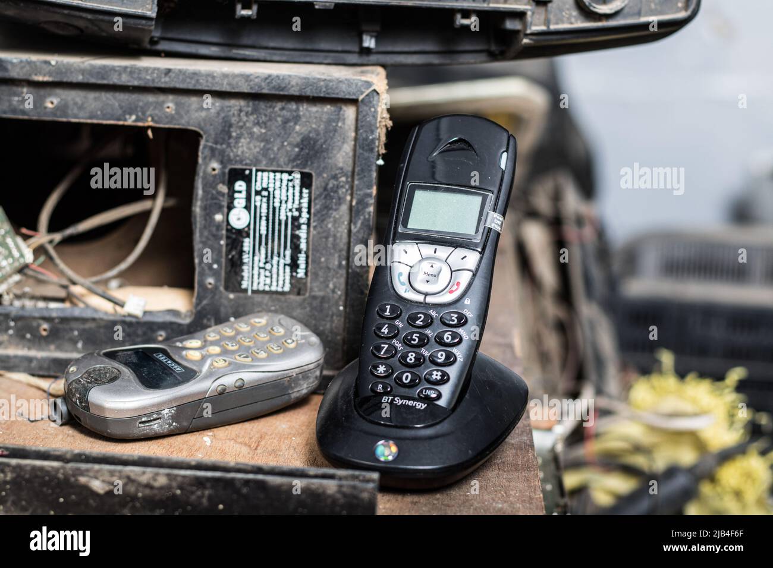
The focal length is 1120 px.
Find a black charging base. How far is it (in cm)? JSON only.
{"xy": [427, 441], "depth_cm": 49.1}
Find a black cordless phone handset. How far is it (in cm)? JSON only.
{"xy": [435, 270], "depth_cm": 54.2}
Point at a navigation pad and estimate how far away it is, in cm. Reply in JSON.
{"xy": [431, 271], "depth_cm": 54.2}
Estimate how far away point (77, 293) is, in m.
0.624
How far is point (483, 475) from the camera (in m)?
0.517
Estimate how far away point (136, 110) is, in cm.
58.5
